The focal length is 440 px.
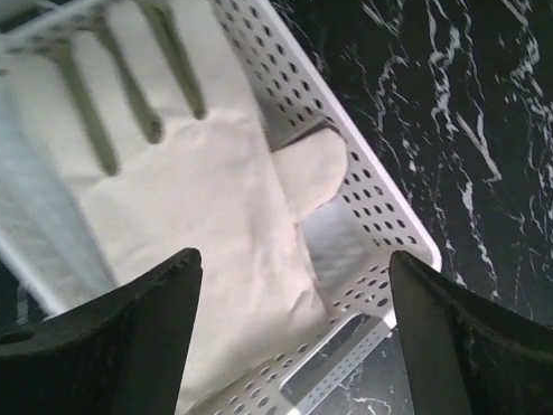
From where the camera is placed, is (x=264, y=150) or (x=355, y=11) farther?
(x=355, y=11)

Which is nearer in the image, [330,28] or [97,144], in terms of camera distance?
[97,144]

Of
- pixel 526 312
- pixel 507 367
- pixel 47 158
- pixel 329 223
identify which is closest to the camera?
pixel 507 367

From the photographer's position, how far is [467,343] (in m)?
0.081

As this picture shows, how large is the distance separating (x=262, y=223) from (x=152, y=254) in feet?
0.243

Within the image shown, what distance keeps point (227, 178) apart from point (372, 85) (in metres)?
0.183

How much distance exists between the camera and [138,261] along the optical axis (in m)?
0.283

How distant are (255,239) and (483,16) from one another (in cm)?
35.2

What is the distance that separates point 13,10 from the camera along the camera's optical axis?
0.815ft

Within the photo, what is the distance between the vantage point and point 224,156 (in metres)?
0.293

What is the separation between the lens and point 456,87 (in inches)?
16.79

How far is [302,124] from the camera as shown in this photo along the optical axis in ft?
1.074

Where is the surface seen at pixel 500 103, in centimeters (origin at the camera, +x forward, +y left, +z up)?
(44.2, -23.3, 10.8)

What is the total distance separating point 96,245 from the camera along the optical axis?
12.02 inches

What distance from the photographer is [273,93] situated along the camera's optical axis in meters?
0.334

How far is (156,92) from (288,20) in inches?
6.06

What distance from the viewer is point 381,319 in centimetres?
28.8

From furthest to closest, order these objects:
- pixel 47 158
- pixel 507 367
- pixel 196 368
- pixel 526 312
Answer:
pixel 526 312 → pixel 196 368 → pixel 47 158 → pixel 507 367

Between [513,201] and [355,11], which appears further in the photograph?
[513,201]

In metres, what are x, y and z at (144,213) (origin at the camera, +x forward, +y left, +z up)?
(0.287, 0.084, -0.004)

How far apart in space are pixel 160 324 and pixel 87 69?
8.57 inches

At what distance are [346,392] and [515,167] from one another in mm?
283

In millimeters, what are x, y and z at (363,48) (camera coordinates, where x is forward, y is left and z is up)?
(398, -80, 146)
